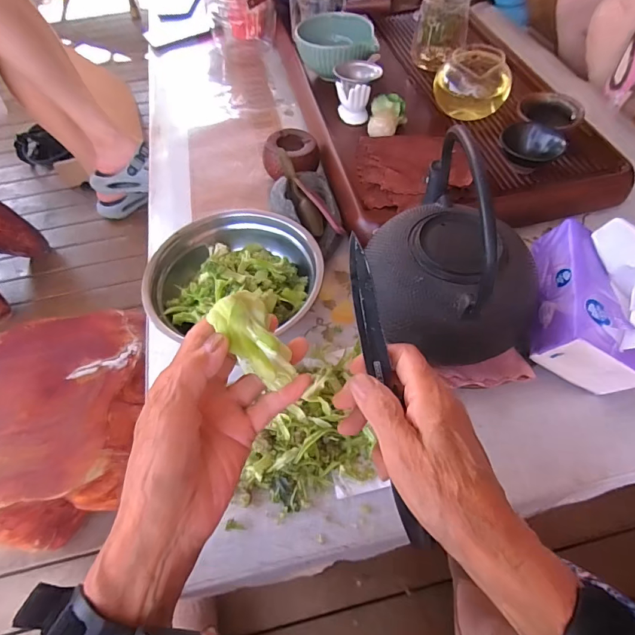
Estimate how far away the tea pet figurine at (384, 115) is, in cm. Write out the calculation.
Edge pixels: (386, 93), (386, 136)
Real size ≈ 6.1 cm
Apparent size = 136 - 93 = 43 px
Focal length ≈ 410 px
Depth = focal length * real size / apparent size = 410 * 6.1 / 43 = 58.2 cm
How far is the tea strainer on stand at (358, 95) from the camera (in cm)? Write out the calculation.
Edge pixels: (358, 60), (358, 126)
Real size ≈ 9.8 cm
Apparent size = 126 - 60 = 66 px
Depth = focal length * real size / apparent size = 410 * 9.8 / 66 = 60.9 cm
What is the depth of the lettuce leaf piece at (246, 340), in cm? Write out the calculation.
Edge pixels: (224, 296), (288, 383)
Real size ≈ 6.9 cm
Apparent size = sqrt((288 - 224)^2 + (383 - 296)^2) = 108 px
Depth = focal length * real size / apparent size = 410 * 6.9 / 108 = 26.2 cm
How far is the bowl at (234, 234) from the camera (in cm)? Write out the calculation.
Edge pixels: (142, 277), (323, 277)
Real size ≈ 21.4 cm
Apparent size = 323 - 142 = 181 px
Depth = focal length * real size / apparent size = 410 * 21.4 / 181 = 48.5 cm
